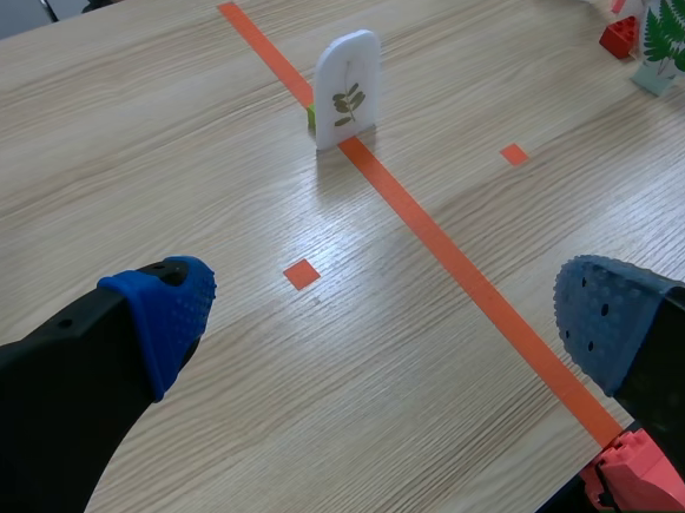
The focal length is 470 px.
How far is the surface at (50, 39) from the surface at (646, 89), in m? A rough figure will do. 0.60
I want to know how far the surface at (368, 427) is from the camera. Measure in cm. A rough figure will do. 29
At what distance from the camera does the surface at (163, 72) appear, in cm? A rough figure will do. 45
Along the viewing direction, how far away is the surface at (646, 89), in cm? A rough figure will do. 45
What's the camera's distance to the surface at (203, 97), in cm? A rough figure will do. 43
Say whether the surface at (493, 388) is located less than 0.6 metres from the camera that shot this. Yes.
